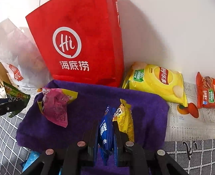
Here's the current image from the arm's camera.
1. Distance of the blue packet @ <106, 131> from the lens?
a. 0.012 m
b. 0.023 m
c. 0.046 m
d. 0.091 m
d.
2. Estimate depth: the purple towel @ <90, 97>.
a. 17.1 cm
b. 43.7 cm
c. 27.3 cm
c.
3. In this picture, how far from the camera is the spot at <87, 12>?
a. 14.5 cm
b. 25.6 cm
a.
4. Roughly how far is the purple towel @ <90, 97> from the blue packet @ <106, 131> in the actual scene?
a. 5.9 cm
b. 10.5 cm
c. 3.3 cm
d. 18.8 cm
d.
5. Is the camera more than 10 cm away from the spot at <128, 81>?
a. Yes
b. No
a.
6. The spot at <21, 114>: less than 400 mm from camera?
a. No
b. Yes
b.
